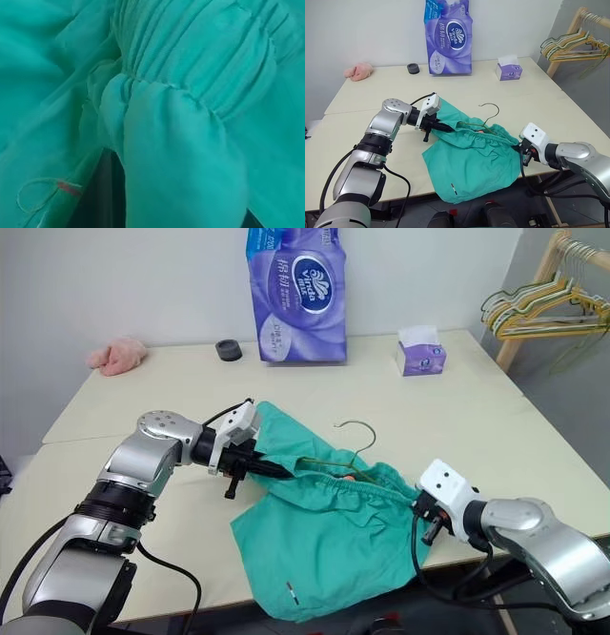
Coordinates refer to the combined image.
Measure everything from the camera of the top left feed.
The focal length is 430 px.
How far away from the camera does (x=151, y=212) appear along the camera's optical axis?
6.3cm

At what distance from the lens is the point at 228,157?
65mm

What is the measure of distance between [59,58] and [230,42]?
8.4cm

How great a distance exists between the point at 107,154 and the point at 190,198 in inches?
0.70

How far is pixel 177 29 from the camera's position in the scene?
0.075 metres

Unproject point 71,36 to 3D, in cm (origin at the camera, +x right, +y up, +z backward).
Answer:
(-2.7, 2.6, -14.4)

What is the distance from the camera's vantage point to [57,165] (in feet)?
0.360

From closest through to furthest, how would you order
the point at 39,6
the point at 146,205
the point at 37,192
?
the point at 146,205 → the point at 37,192 → the point at 39,6

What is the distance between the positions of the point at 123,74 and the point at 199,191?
0.027 m

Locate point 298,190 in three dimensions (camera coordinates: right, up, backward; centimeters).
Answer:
(3.8, -2.0, -11.6)

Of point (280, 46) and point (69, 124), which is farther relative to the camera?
point (69, 124)

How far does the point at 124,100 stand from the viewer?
0.242 ft

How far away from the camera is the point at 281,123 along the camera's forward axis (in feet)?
0.401

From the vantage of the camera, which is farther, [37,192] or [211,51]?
[37,192]

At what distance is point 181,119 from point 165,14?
2.3cm

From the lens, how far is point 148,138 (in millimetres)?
65

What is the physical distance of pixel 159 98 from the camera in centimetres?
6.7

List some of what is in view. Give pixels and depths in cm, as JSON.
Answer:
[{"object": "gathered waistband", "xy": [198, 35], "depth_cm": 7.5}]
